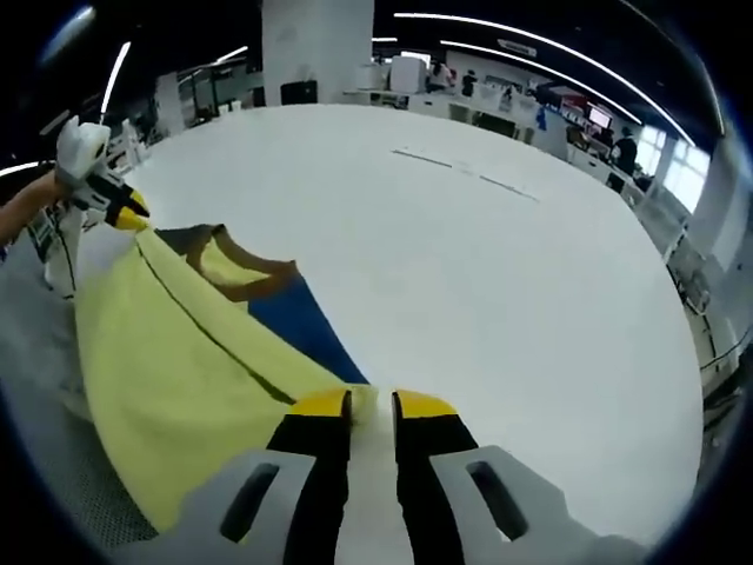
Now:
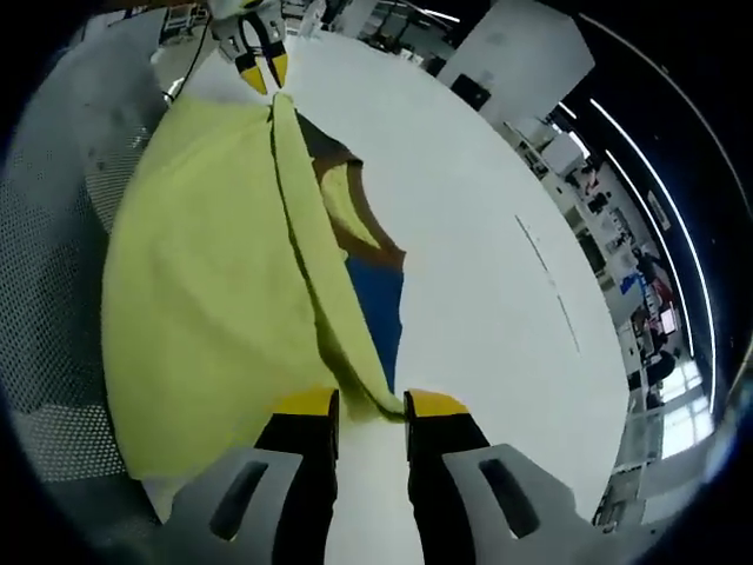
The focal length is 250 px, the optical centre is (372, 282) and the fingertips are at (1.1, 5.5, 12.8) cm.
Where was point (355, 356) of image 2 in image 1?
[294, 386]
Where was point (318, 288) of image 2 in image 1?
[235, 350]
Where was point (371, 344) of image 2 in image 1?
[308, 361]
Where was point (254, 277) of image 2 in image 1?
[191, 376]
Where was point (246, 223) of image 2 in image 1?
[164, 342]
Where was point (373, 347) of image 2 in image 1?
[312, 362]
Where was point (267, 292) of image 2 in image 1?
[205, 380]
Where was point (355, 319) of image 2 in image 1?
[282, 352]
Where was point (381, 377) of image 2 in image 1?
[335, 382]
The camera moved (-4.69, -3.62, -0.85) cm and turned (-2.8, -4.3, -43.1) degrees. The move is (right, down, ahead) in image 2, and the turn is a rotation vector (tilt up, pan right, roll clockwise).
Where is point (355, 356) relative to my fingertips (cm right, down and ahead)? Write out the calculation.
In image 1: (294, 386)
Lens distortion: too large to triangulate
Depth ~ 14.6 cm
Right of the camera = (x - centre x) * depth / focal length = (355 - 372) * 14.6 / 250 = -1.0 cm
Down from the camera = (y - centre y) * depth / focal length = (356 - 282) * 14.6 / 250 = 4.3 cm
Offset = (right, down, depth) - fingertips = (-1.0, 4.3, 14.6) - (1.1, 5.5, 12.8) = (-2.1, -1.2, 1.8) cm
Would closing now pinch that exact spot? no
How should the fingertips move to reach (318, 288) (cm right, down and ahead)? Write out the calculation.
In image 1: (235, 350)
Lens distortion: too large to triangulate
Depth ~ 16.2 cm
Right of the camera = (x - centre x) * depth / focal length = (318 - 372) * 16.2 / 250 = -3.5 cm
Down from the camera = (y - centre y) * depth / focal length = (288 - 282) * 16.2 / 250 = 0.4 cm
Offset = (right, down, depth) - fingertips = (-3.5, 0.4, 16.2) - (1.1, 5.5, 12.8) = (-4.6, -5.1, 3.4) cm
Would closing now pinch that exact spot? no
